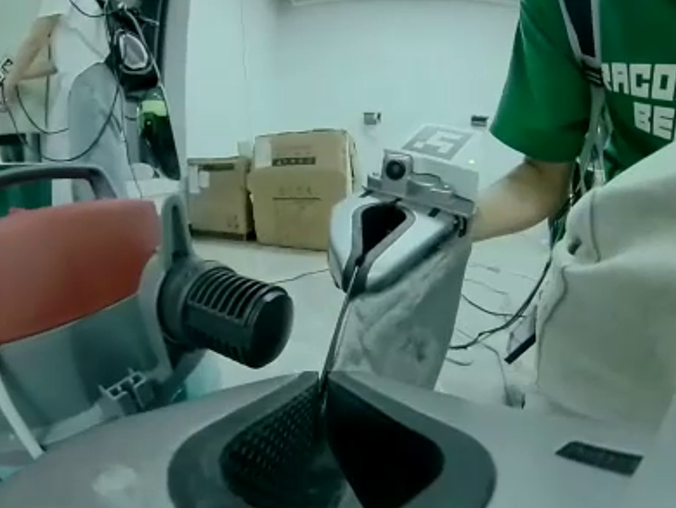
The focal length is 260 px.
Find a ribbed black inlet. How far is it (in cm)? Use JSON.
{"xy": [229, 312], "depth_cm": 13.5}
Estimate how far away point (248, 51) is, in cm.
208.2
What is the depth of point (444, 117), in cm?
239.2
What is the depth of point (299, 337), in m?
0.727
